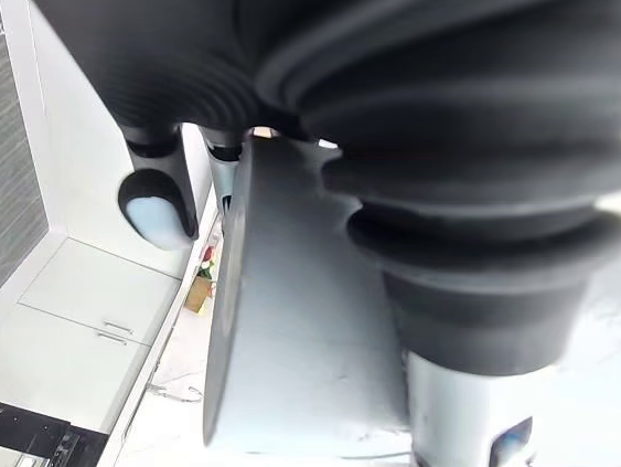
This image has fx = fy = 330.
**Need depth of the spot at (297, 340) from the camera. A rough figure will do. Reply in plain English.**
The spot at (297, 340) is at a depth of 3 inches.

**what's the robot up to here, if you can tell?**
Unclear, maybe handling a pale grey object

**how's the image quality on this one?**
It's brightly lit with blown-out whites on the right, and the close-up parts are soft and blurry.

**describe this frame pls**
A wrist-camera view of a black robotic hand with ribbed joints and pale fingertips around a smooth light grey object, with white cabinets and a bright counter-like surface behind.

